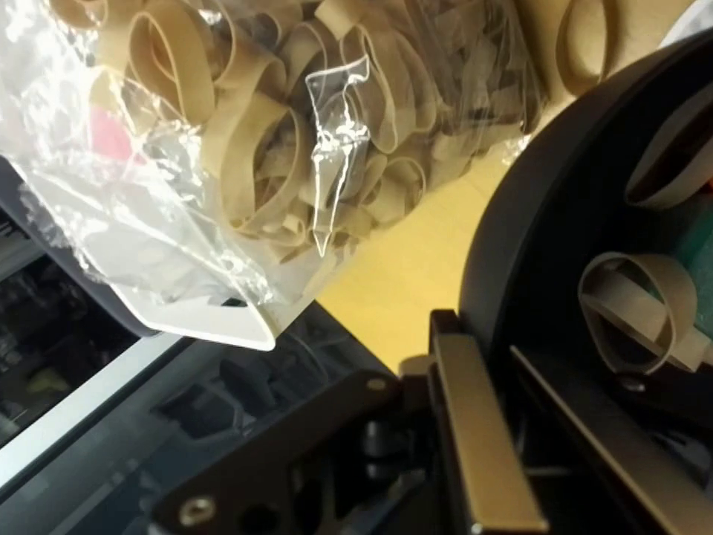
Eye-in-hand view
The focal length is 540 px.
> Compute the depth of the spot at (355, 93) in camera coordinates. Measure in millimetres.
211 millimeters.
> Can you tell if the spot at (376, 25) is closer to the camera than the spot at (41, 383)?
Yep.
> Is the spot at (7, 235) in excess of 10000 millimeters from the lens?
Nope.
